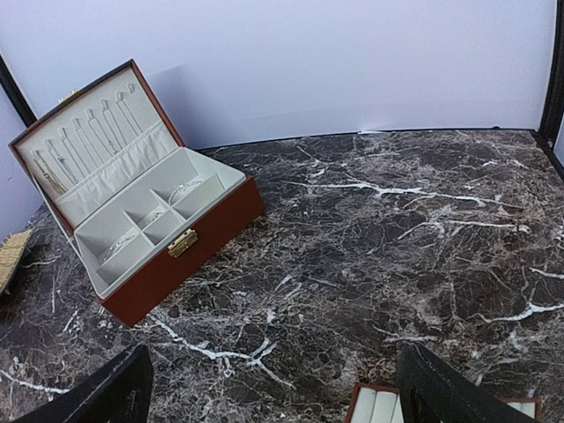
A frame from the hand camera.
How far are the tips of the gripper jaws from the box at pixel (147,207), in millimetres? 418 mm
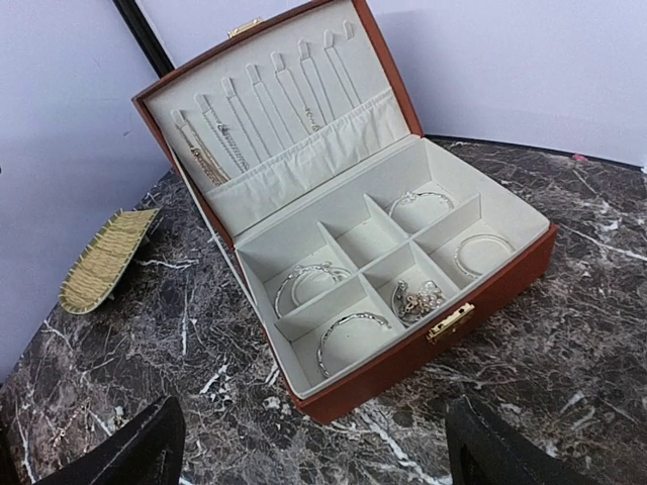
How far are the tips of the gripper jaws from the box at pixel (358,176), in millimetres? 269 mm
